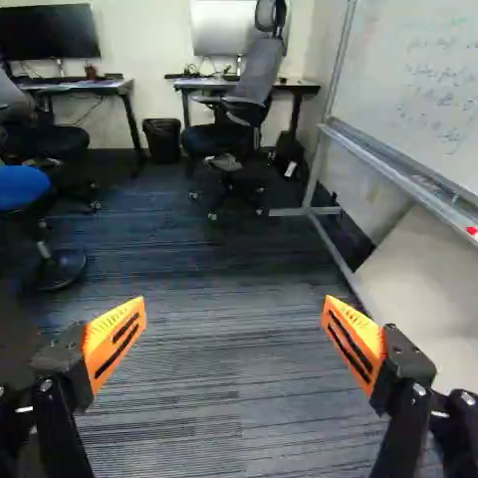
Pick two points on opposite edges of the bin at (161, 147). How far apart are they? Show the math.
Physical size ≈ 43.7 cm
Opposite edges: (161, 119), (161, 163)
Apparent size = 163 − 119 = 44 px
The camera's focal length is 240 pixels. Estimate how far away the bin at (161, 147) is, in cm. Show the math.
Depth = focal length × physical size / apparent size = 240 × 43.7 / 44 = 238.4 cm
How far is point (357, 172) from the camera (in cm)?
153.8
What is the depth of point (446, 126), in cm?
66.3
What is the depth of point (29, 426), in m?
0.10
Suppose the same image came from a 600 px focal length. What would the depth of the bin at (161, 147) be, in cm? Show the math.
Depth = focal length × physical size / apparent size = 600 × 43.7 / 44 = 595.9 cm
